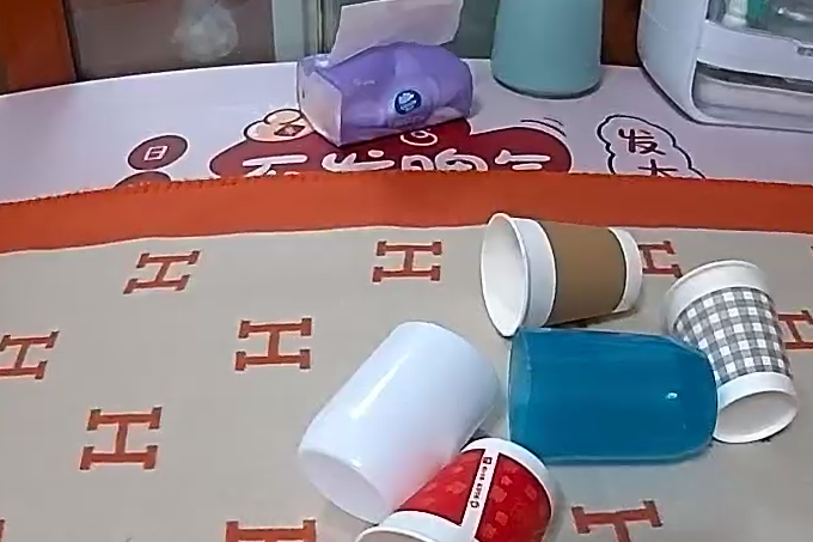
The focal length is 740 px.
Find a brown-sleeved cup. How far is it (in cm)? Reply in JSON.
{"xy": [564, 273], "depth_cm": 41.8}
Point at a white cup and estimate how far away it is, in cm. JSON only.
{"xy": [403, 414], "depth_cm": 33.9}
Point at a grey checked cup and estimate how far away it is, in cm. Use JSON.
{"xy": [734, 348], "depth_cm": 37.8}
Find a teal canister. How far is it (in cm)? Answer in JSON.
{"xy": [549, 31], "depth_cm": 65.3}
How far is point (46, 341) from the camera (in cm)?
42.8
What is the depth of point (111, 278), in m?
0.473
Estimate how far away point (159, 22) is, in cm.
72.7
